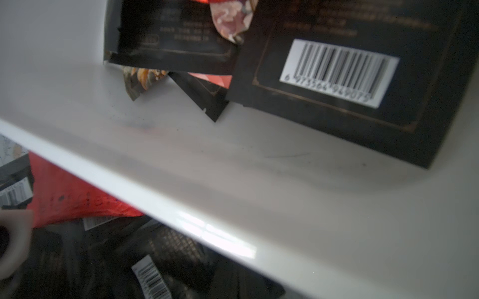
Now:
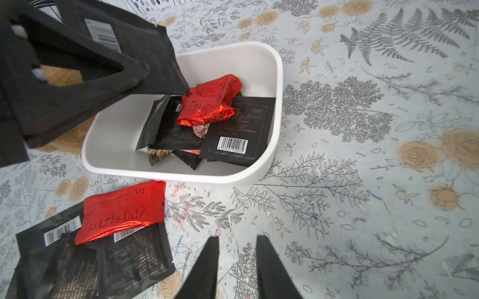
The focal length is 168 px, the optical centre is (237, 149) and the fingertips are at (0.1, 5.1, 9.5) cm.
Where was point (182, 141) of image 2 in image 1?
[185, 50]
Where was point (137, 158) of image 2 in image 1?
[109, 80]
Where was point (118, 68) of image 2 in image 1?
out of view
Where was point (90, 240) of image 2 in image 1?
[44, 225]
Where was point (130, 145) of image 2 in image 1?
[94, 48]
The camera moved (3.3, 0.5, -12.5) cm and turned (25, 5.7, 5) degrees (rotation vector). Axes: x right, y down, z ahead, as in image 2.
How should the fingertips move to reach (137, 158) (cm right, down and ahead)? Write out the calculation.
In image 1: (109, 80)
Lens distortion: small
Corrected for the turn = (109, 80) rotated by (-25, -5.7, -5) degrees = (88, 167)
Shift in x = 88 - 137 = -49 px
Pixels from centre = 88 - 237 = -149 px
Depth = (focal length * move right - pixels from centre * move ahead) / shift = (168 * 3.3 - (-149) * (-12.5)) / (-49) = (554.4 - 1862.5) / (-49) = -1308.1 / (-49) = 26.7 cm
Right of the camera: about -16.0 cm
Down from the camera: about 1.3 cm
From the fingertips = (right, down, depth) - fingertips = (-16.0, 1.3, 26.7) - (0.1, 5.1, 9.5) = (-16.1, -3.8, 17.2) cm
Between the fingers? no
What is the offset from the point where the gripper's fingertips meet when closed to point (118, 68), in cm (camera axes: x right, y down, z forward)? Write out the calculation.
In image 1: out of view, so can't triangulate
Depth: about 12.7 cm
Right of the camera: about -9.0 cm
Down from the camera: about -5.7 cm
From the fingertips = (right, down, depth) - fingertips = (-9.0, -5.7, 12.7) - (0.1, 5.1, 9.5) = (-9.1, -10.8, 3.2) cm
Between the fingers? no
